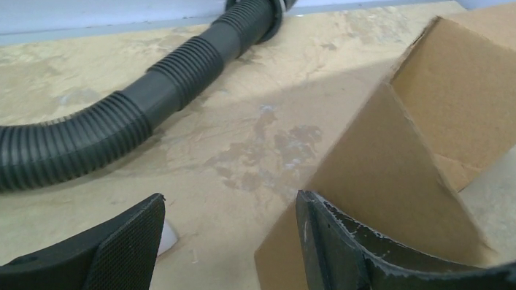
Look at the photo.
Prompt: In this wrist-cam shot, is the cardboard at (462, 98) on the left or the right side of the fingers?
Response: Right

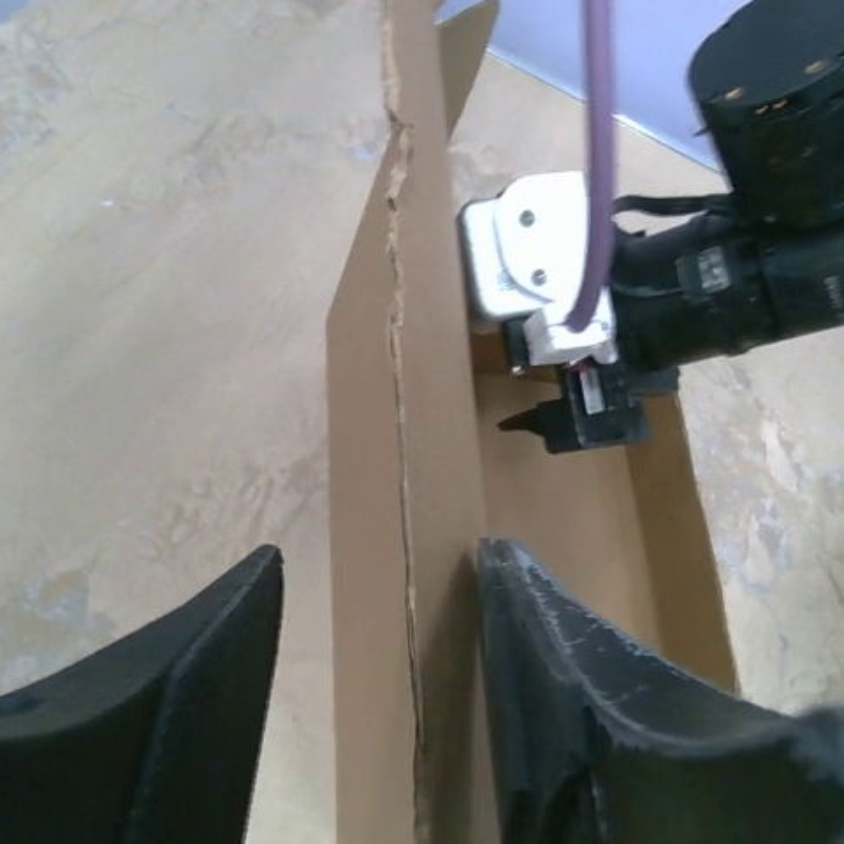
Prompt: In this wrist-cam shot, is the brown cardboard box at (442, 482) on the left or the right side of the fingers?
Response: Right

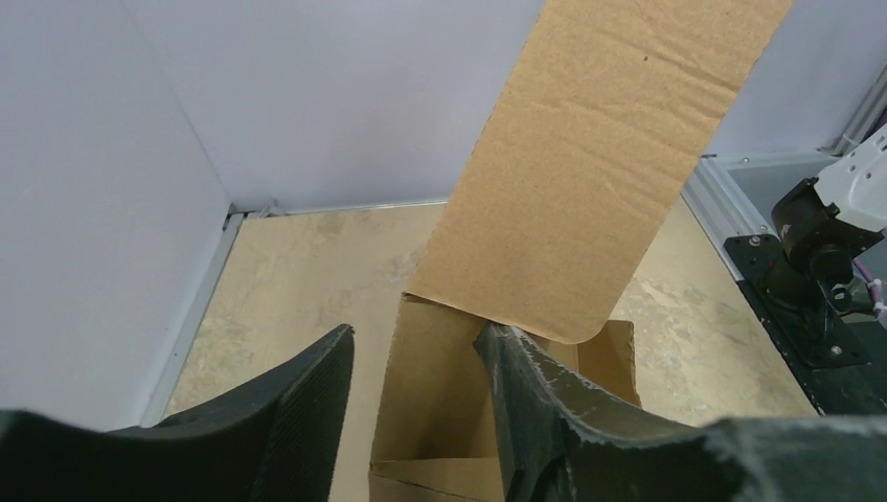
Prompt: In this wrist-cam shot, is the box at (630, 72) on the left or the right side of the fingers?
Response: Right

